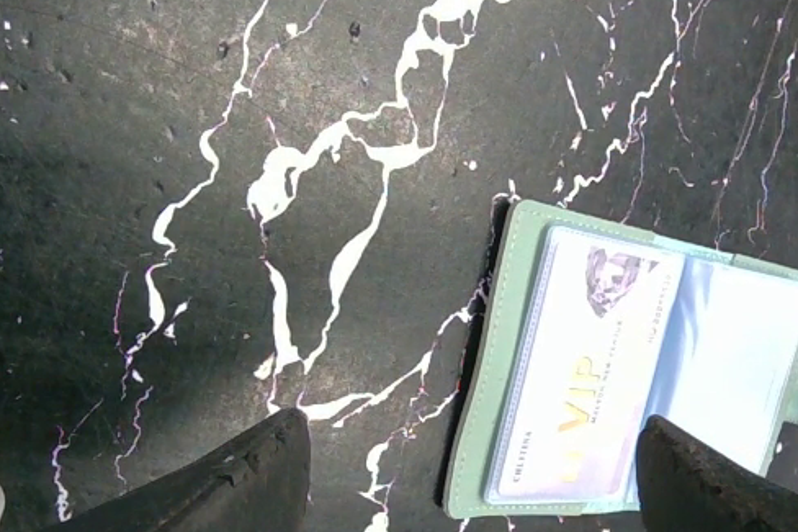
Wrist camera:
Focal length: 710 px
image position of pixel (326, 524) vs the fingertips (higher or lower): Lower.
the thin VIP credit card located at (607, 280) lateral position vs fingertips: 4 centimetres to the right.
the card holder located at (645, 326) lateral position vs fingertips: 6 centimetres to the right.
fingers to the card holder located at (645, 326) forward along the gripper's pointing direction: 8 centimetres.
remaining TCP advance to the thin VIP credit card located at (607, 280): 8 centimetres.
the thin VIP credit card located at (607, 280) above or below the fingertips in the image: Above.
